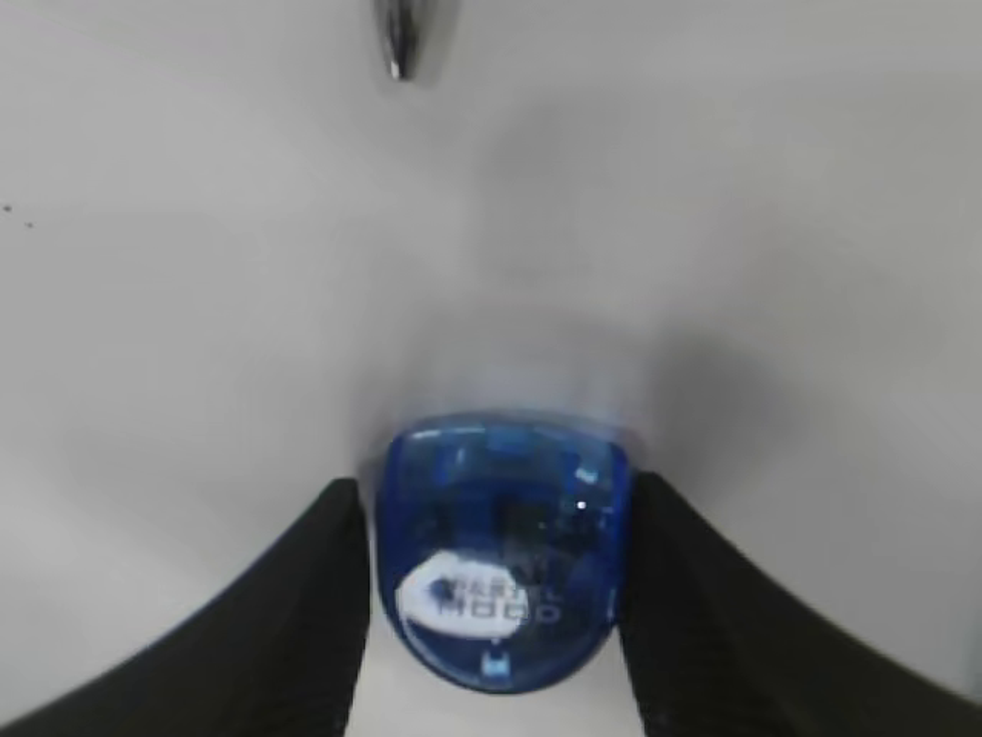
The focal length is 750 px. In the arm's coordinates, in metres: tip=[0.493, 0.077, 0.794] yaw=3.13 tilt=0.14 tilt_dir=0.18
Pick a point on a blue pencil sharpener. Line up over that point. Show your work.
Blue pencil sharpener: pixel (499, 555)
Spot straight below the gripper: (487, 497)
Offset right in the picture ≈ 0.003 m
Offset up in the picture ≈ 0.003 m
Picture right, in the arm's axes = (cos(yaw), sin(yaw)) = (cos(3.13), sin(3.13)) = (-1.000, 0.012)
Picture up, in the arm's axes = (-sin(yaw), cos(yaw)) = (-0.012, -1.000)
Move = offset right × picture right + offset up × picture up = 0.003 × (-1.000, 0.012) + 0.003 × (-0.012, -1.000) = (-0.003, -0.003) m
New position = tip + move = (0.493, 0.077) + (-0.003, -0.003) = (0.490, 0.074) m
Length of the move = √((-0.003)² + (-0.003)²) = 0.004 m
Lined up to begin with (within 0.02 m)? 0.004 < 0.02, so yes
